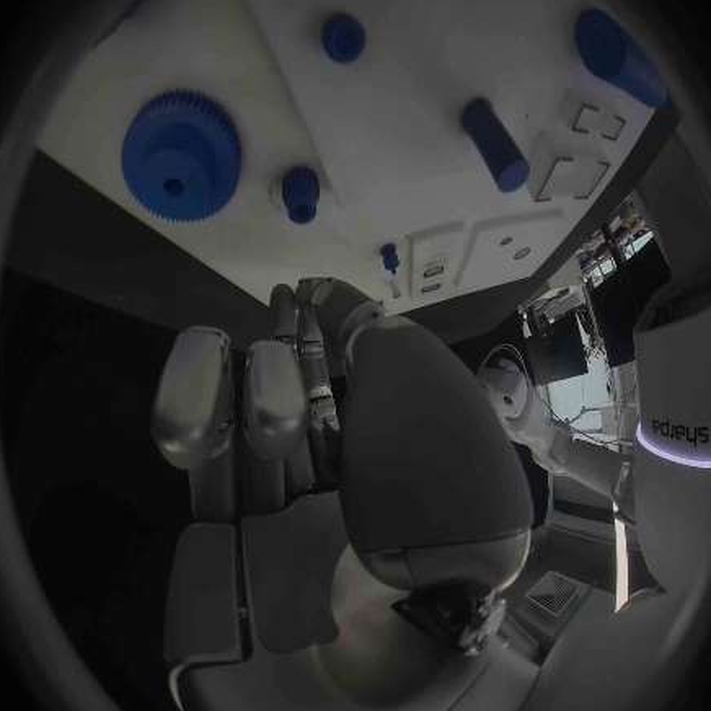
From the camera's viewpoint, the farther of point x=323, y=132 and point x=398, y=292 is point x=398, y=292.
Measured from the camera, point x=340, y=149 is 8.7 cm away.
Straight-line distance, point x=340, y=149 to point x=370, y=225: 7.5 cm.
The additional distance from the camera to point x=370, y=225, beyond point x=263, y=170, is 6.1 cm.
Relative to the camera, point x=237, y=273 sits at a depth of 16.7 cm.
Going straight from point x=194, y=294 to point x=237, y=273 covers 5.7 cm.
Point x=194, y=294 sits 17.6 cm from the camera.
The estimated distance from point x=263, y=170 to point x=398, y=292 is 17.5 cm.
